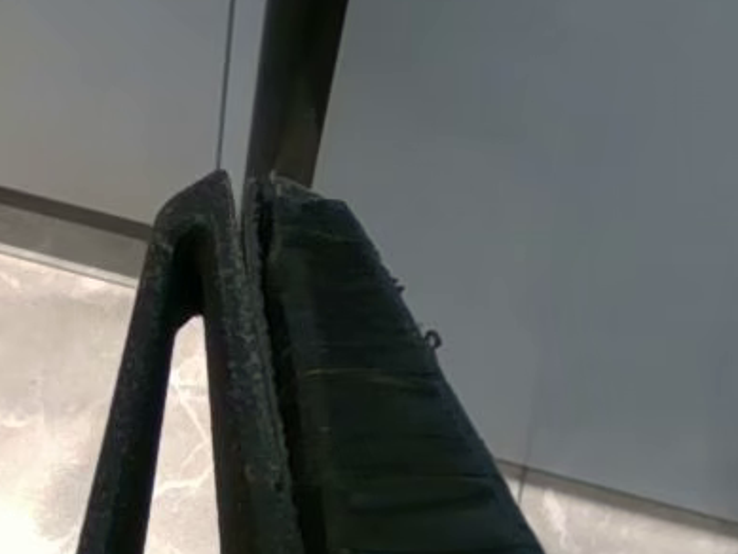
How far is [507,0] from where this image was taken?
523 mm

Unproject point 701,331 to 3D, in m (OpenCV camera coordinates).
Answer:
(0.178, 0.029, 0.718)

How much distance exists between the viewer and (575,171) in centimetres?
61.4

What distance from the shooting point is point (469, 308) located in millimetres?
747

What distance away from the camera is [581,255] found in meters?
0.675

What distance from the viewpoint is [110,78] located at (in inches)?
29.04

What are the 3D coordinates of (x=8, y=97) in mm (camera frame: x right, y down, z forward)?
(-234, -117, 770)

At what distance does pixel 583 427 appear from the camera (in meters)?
0.855

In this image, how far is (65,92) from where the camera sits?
2.484 feet

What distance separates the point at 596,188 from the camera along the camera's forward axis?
623mm

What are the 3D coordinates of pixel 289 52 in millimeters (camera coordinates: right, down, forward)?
(-47, -127, 697)

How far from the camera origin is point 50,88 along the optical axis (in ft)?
2.477
